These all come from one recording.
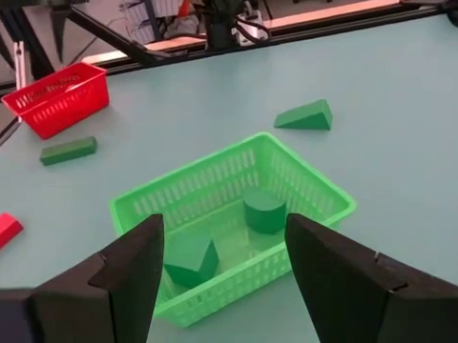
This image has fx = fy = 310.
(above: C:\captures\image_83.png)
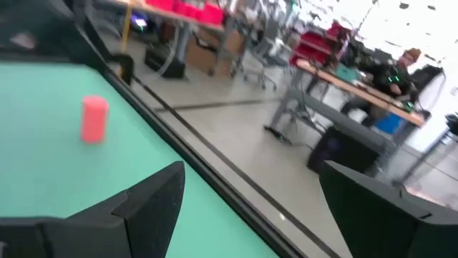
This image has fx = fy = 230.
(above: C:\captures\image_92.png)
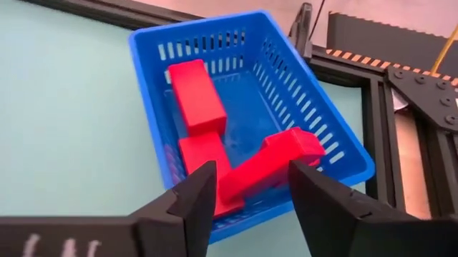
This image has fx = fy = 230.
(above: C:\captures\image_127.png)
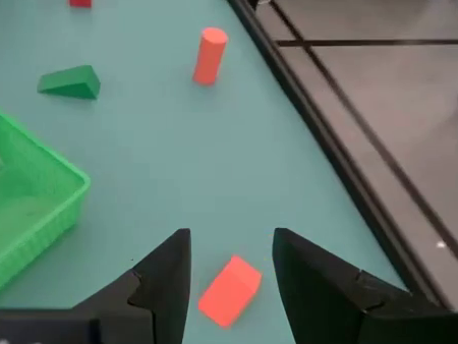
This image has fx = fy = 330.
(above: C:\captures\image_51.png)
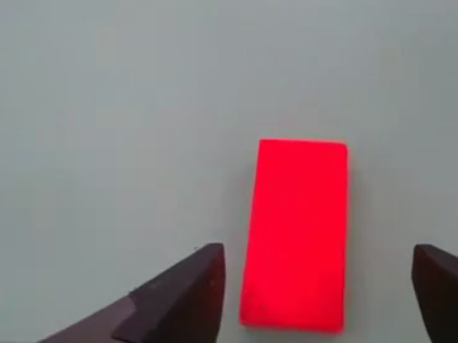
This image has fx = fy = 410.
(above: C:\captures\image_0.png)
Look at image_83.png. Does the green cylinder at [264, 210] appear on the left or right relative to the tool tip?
right
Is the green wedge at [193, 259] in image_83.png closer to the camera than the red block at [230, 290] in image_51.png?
yes
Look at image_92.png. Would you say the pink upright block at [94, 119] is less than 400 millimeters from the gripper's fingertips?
yes
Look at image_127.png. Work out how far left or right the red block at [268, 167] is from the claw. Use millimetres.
right 9
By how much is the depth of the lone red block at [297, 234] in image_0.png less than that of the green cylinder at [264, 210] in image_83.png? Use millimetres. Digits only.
107
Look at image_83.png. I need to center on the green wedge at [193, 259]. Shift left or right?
left
